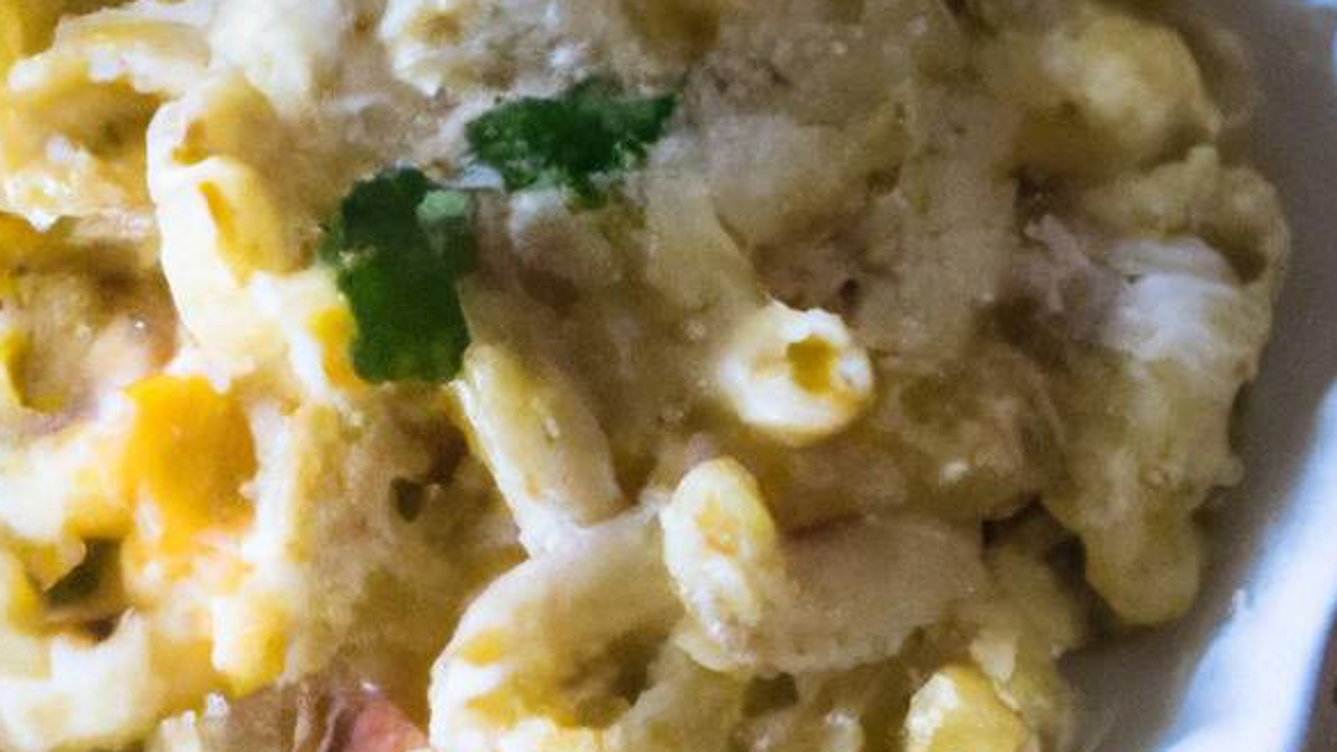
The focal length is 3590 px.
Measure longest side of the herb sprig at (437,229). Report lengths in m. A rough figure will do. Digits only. 0.03
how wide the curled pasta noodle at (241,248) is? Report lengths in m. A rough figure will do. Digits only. 0.01
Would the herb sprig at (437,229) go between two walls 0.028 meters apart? yes
